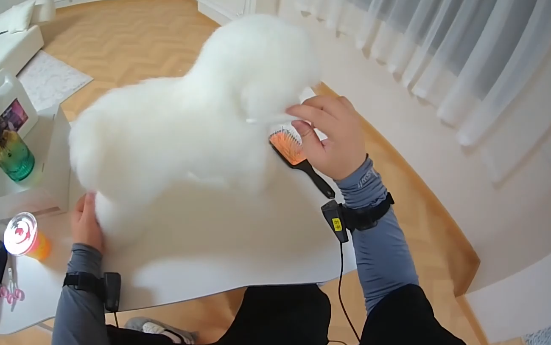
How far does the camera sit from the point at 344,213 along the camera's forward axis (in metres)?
0.40

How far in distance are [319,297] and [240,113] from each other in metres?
0.51

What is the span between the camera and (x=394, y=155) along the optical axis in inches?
67.89

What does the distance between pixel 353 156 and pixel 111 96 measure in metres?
0.35

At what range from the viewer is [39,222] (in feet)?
1.35

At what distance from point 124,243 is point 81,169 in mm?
183

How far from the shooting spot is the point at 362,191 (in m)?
0.37

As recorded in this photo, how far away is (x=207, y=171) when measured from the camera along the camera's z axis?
0.43 m

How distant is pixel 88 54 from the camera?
2.06m

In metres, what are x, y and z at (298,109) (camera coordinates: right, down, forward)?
(0.031, -0.083, 0.336)

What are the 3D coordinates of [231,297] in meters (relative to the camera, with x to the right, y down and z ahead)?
(-0.197, 0.595, 1.133)

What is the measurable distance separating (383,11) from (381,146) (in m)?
0.92

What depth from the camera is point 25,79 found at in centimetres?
183.5

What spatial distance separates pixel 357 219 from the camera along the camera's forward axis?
38.8 centimetres

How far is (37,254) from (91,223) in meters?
0.18

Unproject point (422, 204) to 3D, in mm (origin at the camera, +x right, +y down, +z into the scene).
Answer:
(1017, 213, 1586)

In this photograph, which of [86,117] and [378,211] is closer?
[86,117]

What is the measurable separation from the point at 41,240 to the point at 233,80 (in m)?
0.49

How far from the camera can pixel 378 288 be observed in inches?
14.85
